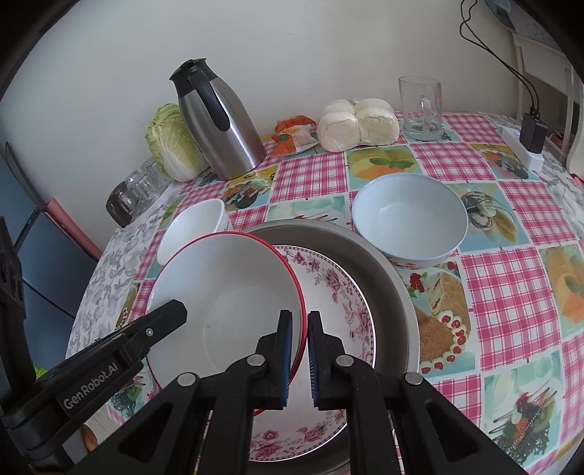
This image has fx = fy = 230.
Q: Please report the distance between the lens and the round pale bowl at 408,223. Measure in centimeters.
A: about 20.9 centimeters
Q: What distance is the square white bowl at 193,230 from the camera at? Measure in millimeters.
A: about 320 millimeters
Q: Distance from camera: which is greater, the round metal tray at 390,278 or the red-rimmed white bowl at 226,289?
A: the red-rimmed white bowl
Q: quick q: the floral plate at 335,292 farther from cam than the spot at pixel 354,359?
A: yes
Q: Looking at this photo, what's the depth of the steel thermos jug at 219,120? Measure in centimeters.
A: about 30.5 centimeters
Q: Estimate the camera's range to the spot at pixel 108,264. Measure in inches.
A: about 18.3 inches
